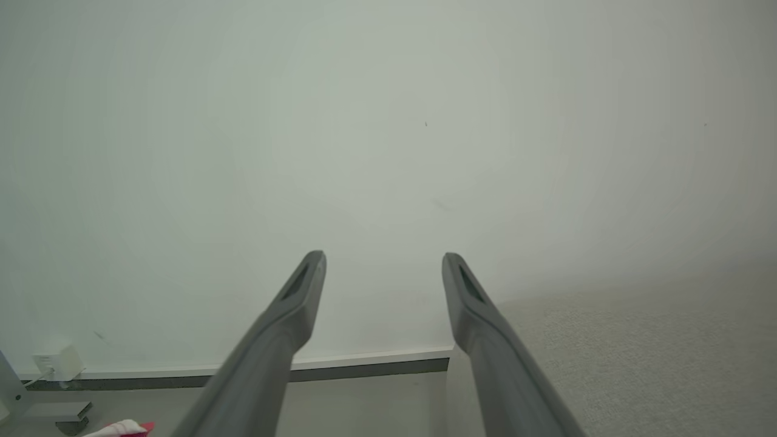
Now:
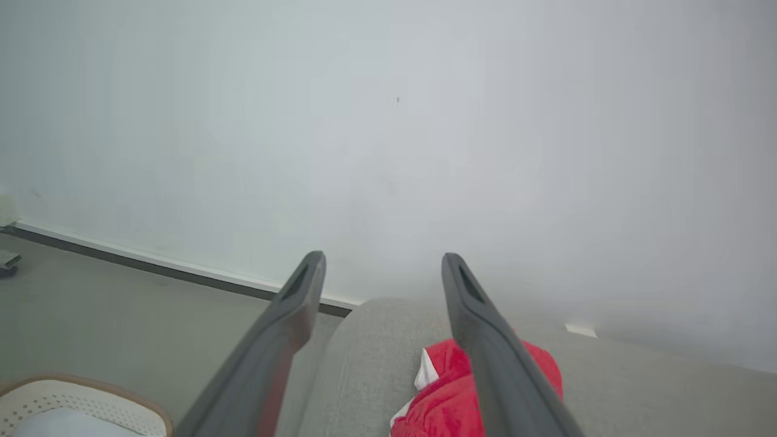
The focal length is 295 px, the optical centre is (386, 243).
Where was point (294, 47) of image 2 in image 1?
[324, 113]
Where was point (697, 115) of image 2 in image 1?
[693, 38]
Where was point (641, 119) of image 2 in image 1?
[647, 60]
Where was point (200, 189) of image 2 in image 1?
[261, 276]
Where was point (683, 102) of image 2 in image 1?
[676, 33]
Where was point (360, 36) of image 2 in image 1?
[378, 84]
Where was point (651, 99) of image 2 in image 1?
[647, 41]
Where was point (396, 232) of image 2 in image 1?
[461, 253]
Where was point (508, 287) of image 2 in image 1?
[596, 272]
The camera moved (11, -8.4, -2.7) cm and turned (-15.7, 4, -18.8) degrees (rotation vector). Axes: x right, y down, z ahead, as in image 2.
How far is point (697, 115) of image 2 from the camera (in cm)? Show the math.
Match in image 1: (693, 38)
Lens distortion: too large to triangulate
Depth by eye ~ 45.2 cm
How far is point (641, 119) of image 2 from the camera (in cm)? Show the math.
Match in image 1: (647, 60)
Lens distortion: too large to triangulate
Depth by eye ~ 47.0 cm
